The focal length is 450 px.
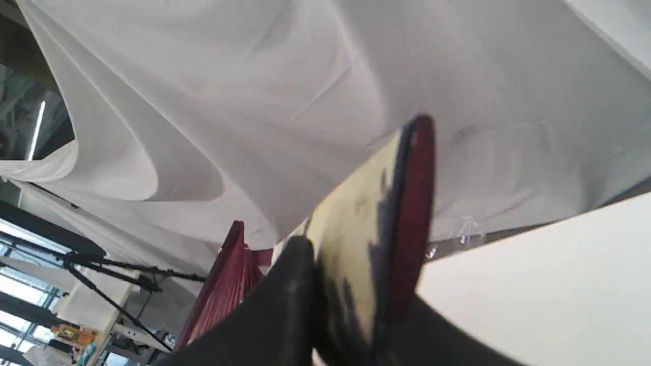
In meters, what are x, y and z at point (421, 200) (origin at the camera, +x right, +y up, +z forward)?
(0.016, -0.006, 0.078)

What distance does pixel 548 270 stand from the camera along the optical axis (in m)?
0.44

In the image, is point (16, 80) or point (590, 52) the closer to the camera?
point (590, 52)

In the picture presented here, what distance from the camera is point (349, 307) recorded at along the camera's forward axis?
3.35 inches

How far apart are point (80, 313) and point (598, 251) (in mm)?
2677

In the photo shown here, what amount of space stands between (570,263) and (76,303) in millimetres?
2657

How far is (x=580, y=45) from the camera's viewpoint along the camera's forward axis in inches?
23.61

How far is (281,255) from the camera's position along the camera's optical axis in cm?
10.1

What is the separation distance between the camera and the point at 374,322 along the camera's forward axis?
7.6cm

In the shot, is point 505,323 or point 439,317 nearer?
point 439,317

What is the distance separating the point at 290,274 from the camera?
0.301ft

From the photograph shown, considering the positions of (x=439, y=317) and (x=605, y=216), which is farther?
(x=605, y=216)

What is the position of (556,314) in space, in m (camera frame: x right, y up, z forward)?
(0.201, -0.131, 0.407)

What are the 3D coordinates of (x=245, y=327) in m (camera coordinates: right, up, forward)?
(-0.013, -0.025, 0.073)

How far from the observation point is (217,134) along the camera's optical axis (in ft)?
3.58

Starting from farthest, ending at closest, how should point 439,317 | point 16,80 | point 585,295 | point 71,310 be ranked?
point 16,80 > point 71,310 > point 585,295 > point 439,317

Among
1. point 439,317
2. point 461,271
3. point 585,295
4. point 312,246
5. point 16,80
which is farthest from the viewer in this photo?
point 16,80

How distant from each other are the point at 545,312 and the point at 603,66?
369 millimetres

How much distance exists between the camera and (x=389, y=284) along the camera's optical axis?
0.08 meters

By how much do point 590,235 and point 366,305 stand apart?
0.42 m

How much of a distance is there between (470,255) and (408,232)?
0.49 meters

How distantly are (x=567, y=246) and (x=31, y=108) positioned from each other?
186.42 inches

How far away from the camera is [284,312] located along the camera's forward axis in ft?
0.26
